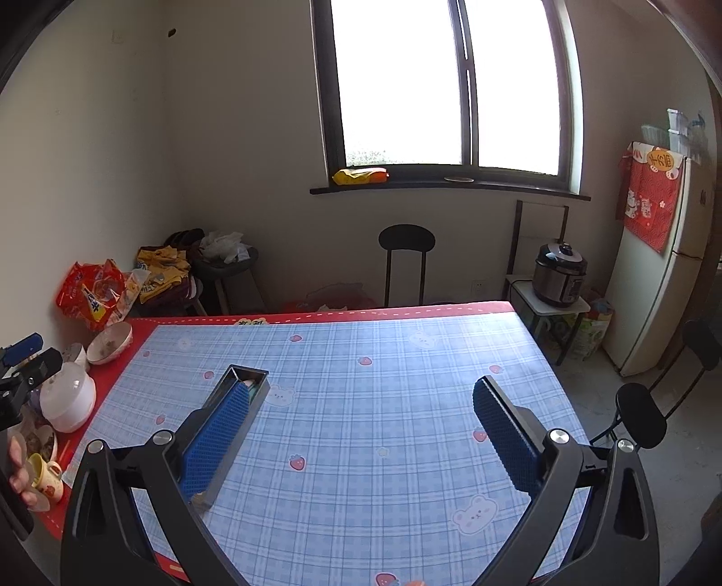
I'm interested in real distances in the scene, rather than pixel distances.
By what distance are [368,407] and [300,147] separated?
1.142 meters

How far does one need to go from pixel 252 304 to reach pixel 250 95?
111.1 cm

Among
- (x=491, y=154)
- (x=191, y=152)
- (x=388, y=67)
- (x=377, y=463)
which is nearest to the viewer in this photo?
(x=377, y=463)

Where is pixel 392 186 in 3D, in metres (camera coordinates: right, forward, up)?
(0.148, 1.184, 0.516)

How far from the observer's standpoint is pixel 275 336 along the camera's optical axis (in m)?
0.647

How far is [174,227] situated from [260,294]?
2.016ft

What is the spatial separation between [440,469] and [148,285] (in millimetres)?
1143

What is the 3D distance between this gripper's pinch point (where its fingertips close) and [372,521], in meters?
0.309

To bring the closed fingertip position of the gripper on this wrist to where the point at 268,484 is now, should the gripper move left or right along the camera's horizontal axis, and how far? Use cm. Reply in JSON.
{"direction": "left", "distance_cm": 14.1}

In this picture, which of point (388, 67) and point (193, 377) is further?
point (388, 67)

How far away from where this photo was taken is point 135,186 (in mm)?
872

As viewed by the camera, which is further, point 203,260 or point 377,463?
point 203,260

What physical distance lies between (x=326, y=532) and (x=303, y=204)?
1.263m

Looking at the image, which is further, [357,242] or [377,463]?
[357,242]

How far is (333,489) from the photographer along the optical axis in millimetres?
335

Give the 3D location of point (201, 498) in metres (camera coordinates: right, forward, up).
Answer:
(-0.252, 0.304, -0.316)

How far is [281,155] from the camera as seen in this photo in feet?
3.724

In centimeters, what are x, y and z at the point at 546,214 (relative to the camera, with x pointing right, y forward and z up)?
(102.4, 121.9, 47.2)

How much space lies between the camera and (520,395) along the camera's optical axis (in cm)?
43.6

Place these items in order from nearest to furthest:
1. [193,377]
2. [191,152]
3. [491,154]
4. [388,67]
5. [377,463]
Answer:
[377,463]
[193,377]
[388,67]
[191,152]
[491,154]

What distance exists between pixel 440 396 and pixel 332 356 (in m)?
0.238

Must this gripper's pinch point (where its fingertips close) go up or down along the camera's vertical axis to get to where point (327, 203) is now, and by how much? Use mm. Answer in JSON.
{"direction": "up", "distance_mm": 493}

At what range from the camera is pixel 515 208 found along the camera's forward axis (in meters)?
1.222

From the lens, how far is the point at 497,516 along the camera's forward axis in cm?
26.2

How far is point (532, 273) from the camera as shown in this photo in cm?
140.8

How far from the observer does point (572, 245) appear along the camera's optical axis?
1295mm

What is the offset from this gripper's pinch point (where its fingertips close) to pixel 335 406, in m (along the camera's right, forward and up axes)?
(-0.045, 0.341, -0.154)
